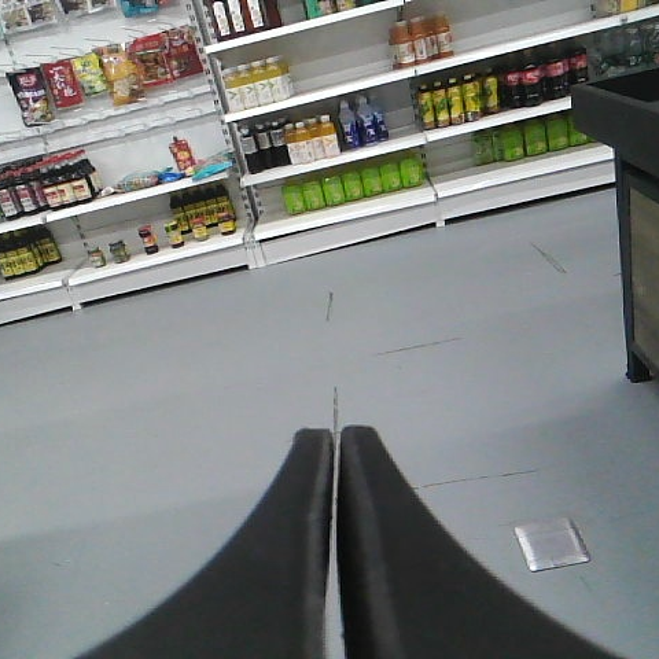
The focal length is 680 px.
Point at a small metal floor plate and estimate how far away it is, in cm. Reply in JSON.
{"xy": [551, 542], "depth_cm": 133.0}
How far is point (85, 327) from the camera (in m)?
3.10
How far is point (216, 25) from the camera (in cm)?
306.3
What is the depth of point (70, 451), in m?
2.09
